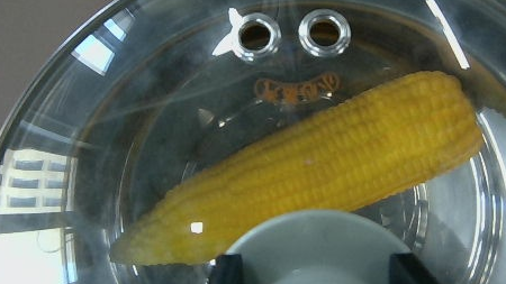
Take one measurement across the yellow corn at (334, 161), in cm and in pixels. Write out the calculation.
Real span ≈ 17.2 cm
Opposite edges: (113, 258), (469, 103)
Apparent span = sqrt((469 - 113)^2 + (258 - 103)^2) = 388 px
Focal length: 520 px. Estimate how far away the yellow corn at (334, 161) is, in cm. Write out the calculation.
Depth = focal length * real span / apparent span = 520 * 17.2 / 388 = 23.1 cm
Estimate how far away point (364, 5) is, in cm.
21.0
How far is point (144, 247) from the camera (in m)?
0.234
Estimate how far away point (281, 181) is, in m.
0.227
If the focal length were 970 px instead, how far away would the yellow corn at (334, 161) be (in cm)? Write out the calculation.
Depth = focal length * real span / apparent span = 970 * 17.2 / 388 = 43.0 cm
